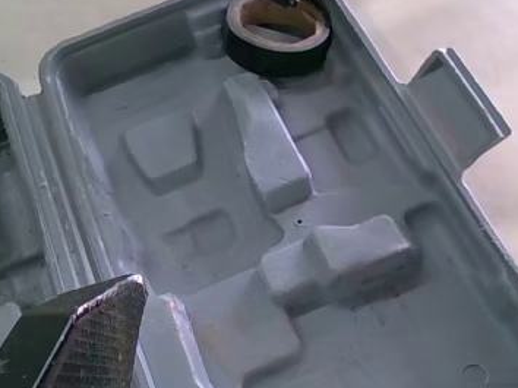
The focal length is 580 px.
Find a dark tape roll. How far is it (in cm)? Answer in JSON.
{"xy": [299, 53], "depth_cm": 21.5}
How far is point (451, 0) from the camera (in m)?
0.246
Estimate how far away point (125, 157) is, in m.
0.219
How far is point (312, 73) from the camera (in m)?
0.223
